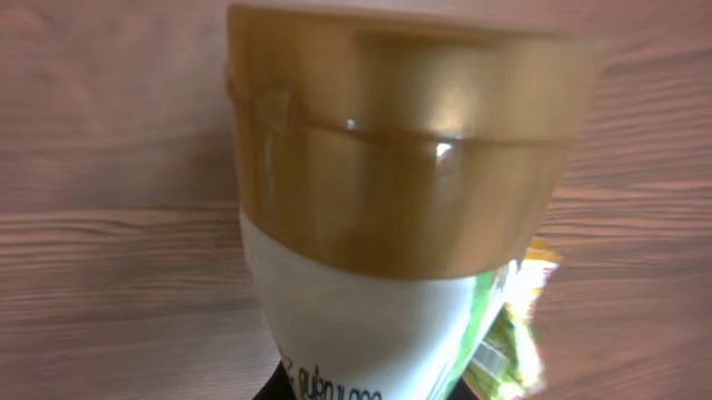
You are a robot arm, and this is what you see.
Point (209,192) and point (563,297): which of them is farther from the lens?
Point (563,297) is farther.
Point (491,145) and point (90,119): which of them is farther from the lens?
Point (491,145) is farther.
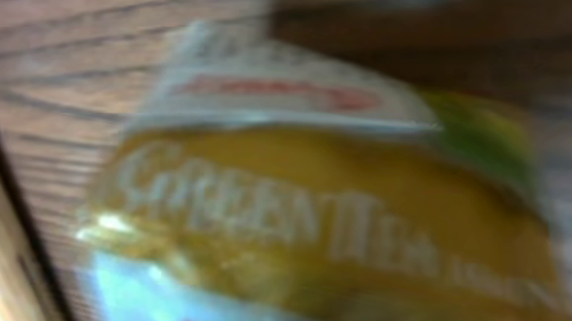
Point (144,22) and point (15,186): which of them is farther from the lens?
Point (15,186) is farther.
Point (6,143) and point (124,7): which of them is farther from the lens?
Point (6,143) is farther.
